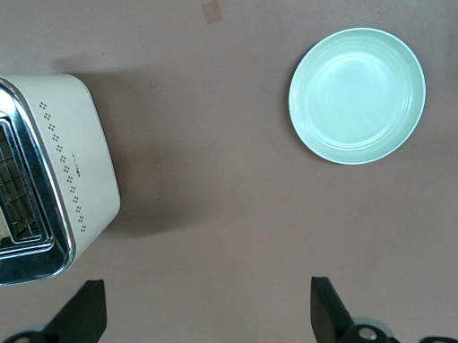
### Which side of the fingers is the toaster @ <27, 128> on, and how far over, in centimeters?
Best guess: 21.3 centimeters left.

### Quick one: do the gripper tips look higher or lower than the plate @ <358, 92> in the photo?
The gripper tips are lower in the photo.

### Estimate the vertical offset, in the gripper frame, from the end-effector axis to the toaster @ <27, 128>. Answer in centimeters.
Move the gripper 7.2 centimeters up.

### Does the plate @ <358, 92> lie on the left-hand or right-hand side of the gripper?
From what I can see, right.

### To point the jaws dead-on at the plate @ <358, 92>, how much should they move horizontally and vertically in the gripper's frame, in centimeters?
It's 19.9 centimeters right and 12.4 centimeters up in the gripper's frame.

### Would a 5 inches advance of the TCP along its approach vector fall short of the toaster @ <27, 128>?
yes

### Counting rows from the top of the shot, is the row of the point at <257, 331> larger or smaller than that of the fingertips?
The row number is larger for the point at <257, 331>.

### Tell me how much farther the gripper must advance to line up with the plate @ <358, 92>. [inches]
14.6 inches ahead.

